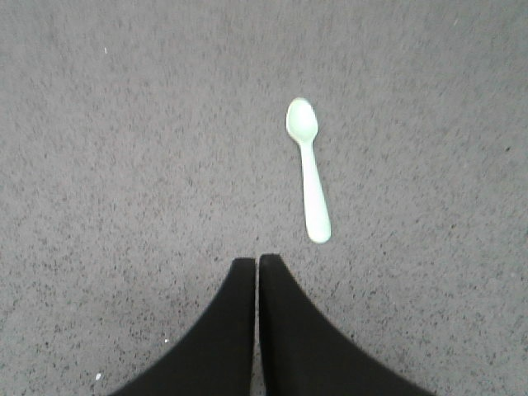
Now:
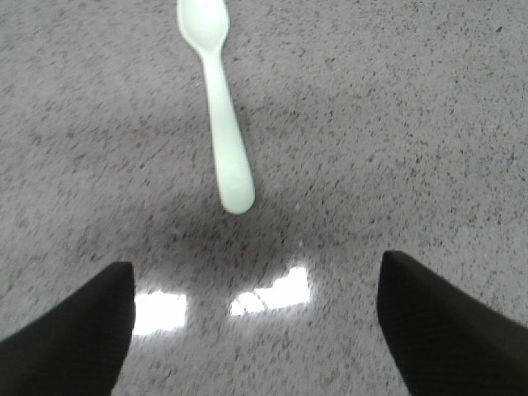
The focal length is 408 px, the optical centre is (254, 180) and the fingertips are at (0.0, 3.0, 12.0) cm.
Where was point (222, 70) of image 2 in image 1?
[312, 154]
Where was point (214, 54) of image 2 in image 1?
[307, 144]
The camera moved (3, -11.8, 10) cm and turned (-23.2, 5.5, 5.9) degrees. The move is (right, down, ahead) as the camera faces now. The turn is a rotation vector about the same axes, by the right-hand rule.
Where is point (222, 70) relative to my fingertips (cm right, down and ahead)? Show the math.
In image 1: (312, 154)
Lens distortion: small
Corrected for the turn = (312, 154) rotated by (23.2, -5.5, -5.9) degrees = (264, -30)
Disparity in y = -30 − 70 = -100 px
Pixels from centre = -30 − 180 = -210 px
Depth = (focal length × move down − pixels from centre × move ahead) ÷ disparity = (408 × (-11.8) − (-210) × 10) ÷ (-100) = (-4814.4 − (-2100)) ÷ (-100) = -2714.4 ÷ (-100) = 27.1 cm
Right of the camera = (x − centre x) × depth ÷ focal length = (222 − 254) × 27.1 ÷ 408 = -2.1 cm
Down from the camera = (y − centre y) × depth ÷ focal length = (70 − 180) × 27.1 ÷ 408 = -7.3 cm
Offset = (right, down, depth) − fingertips = (-2.1, -7.3, 27.1) − (0.0, 3.0, 12.0) = (-2.1, -10.3, 15.1) cm
Is that point where the fingertips would close? no
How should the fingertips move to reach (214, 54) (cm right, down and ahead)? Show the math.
In image 1: (307, 144)
Lens distortion: small
Corrected for the turn = (307, 144) rotated by (23.2, -5.5, -5.9) degrees = (258, -42)
Disparity in y = -42 − 54 = -96 px
Pixels from centre = -42 − 180 = -222 px
Depth = (focal length × move down − pixels from centre × move ahead) ÷ disparity = (408 × (-11.8) − (-222) × 10) ÷ (-96) = (-4814.4 − (-2220)) ÷ (-96) = -2594.4 ÷ (-96) = 27.0 cm
Right of the camera = (x − centre x) × depth ÷ focal length = (214 − 254) × 27.0 ÷ 408 = -2.6 cm
Down from the camera = (y − centre y) × depth ÷ focal length = (54 − 180) × 27.0 ÷ 408 = -8.3 cm
Offset = (right, down, depth) − fingertips = (-2.6, -8.3, 27.0) − (0.0, 3.0, 12.0) = (-2.6, -11.3, 15.0) cm
Is that point where the fingertips would close? no
